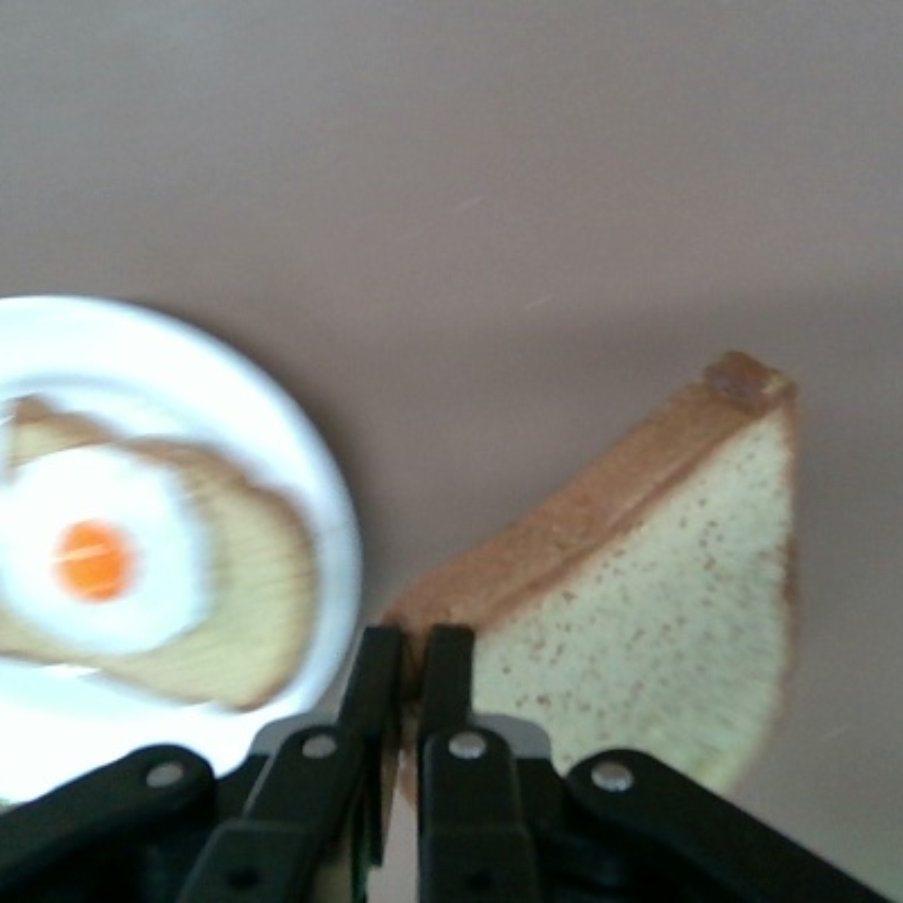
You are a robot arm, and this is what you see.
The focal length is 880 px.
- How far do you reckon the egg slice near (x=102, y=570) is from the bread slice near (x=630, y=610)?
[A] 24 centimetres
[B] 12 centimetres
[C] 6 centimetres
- A
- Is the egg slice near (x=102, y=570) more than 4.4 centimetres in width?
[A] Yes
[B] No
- A
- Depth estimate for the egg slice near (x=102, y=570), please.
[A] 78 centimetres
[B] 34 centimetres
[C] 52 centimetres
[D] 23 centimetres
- B
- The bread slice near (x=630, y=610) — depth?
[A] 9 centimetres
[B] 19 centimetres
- B
